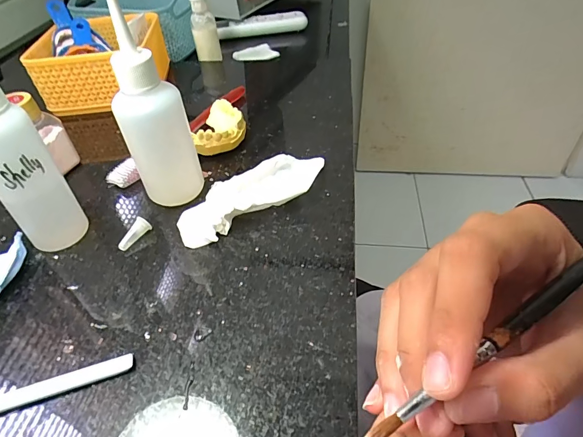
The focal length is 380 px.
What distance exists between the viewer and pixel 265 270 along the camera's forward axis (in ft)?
0.83

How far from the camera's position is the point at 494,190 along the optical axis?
1.50 meters

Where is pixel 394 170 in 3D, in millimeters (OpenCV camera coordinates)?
(409, -190, 1508)

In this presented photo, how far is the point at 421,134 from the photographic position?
1.38m

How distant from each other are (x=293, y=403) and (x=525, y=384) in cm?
11.2

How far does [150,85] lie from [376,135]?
1.27 metres

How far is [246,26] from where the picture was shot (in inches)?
23.84

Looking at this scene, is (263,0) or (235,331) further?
(263,0)

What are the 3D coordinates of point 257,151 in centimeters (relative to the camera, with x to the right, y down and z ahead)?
(-3.2, -6.3, 34.7)

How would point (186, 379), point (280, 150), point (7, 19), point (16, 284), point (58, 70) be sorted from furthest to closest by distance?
point (7, 19)
point (58, 70)
point (280, 150)
point (16, 284)
point (186, 379)

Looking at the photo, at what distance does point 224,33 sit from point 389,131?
91.6 centimetres

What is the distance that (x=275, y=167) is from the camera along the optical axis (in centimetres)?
31.8

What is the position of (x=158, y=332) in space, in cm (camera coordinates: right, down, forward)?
(-7.9, 6.7, 22.2)

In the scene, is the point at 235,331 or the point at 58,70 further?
the point at 58,70

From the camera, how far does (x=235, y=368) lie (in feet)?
0.67

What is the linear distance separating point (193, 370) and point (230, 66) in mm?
426

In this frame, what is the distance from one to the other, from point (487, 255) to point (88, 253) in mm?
257

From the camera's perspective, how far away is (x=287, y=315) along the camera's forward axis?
8.96 inches

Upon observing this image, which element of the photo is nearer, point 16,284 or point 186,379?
point 186,379

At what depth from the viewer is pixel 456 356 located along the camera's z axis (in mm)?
112

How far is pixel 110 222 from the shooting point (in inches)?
11.52

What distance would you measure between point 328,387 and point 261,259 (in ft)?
0.31

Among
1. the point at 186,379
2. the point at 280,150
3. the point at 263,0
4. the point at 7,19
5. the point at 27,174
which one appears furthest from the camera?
the point at 7,19
